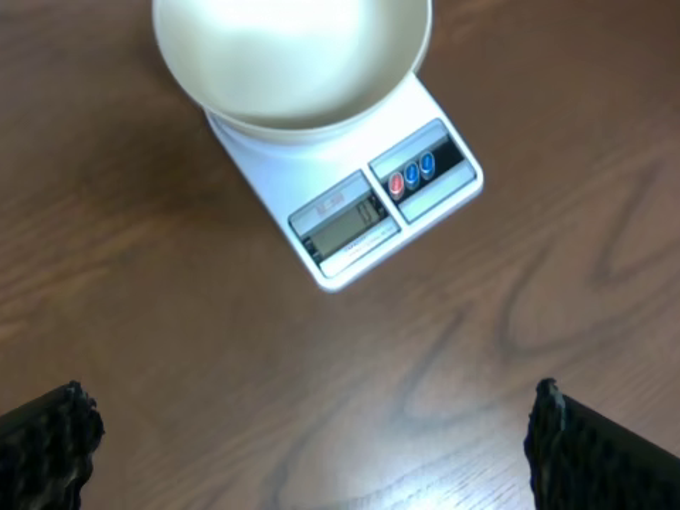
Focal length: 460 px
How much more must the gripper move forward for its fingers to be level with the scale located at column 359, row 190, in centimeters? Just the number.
25.7
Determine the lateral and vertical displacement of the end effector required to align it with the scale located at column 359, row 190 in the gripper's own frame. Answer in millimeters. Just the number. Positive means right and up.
+31, -35
